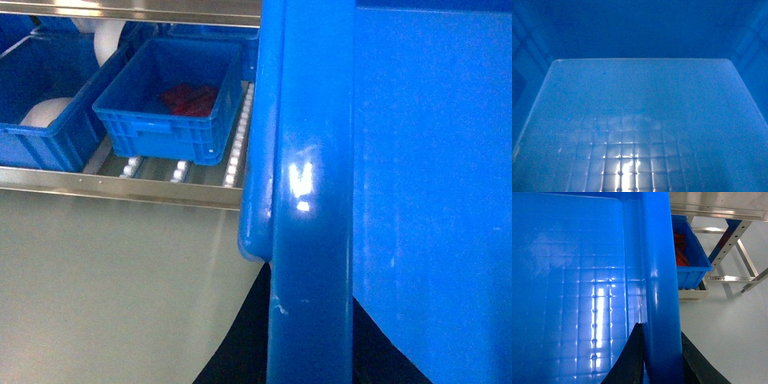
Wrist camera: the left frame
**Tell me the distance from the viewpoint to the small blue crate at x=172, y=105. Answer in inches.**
41.6

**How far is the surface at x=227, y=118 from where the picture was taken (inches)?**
36.4

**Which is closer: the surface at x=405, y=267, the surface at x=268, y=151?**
surface at x=268, y=151

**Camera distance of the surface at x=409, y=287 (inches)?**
8.2

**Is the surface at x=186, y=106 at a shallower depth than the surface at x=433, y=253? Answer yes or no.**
no

